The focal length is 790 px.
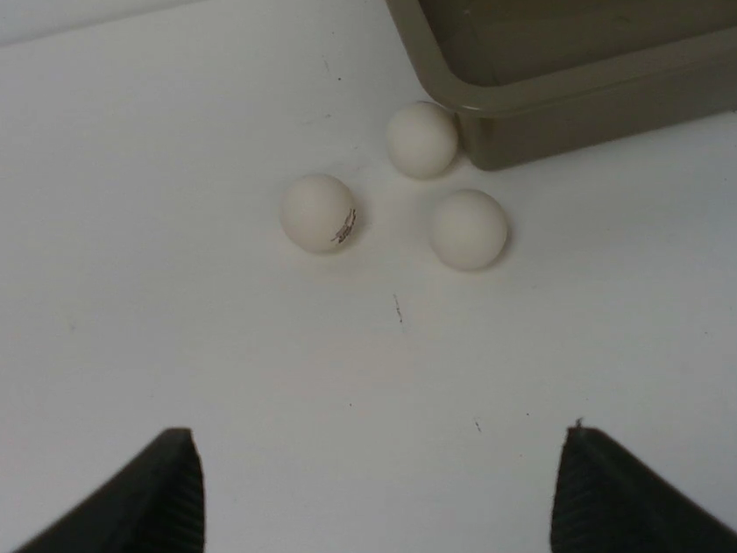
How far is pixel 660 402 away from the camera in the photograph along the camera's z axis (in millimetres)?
370

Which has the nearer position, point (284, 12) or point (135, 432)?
point (135, 432)

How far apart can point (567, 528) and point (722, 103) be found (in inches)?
15.06

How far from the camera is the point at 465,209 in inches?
15.22

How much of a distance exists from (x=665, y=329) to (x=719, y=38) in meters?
0.136

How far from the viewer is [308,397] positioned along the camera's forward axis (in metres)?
0.379

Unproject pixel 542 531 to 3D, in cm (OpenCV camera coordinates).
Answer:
(7.5, 11.0, 34.2)

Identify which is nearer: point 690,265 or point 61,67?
point 690,265

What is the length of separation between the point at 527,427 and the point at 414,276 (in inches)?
3.82

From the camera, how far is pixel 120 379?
1.280 ft

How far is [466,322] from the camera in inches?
15.61

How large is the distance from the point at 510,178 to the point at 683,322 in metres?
0.119

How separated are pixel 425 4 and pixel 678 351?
273 mm

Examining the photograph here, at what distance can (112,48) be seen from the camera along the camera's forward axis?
0.512 m

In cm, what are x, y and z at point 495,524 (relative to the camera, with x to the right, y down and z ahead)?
(5.5, 10.8, 34.4)

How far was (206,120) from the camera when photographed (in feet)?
1.560

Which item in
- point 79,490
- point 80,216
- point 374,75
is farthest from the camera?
point 374,75

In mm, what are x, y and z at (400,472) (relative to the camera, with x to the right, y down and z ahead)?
(14, 89, 358)

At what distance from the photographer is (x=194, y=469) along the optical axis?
0.111 meters

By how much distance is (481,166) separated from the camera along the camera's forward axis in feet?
1.411

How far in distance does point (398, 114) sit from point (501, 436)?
177 mm

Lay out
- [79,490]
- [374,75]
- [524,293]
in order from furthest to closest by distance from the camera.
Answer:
1. [374,75]
2. [524,293]
3. [79,490]

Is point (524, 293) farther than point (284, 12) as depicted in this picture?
No
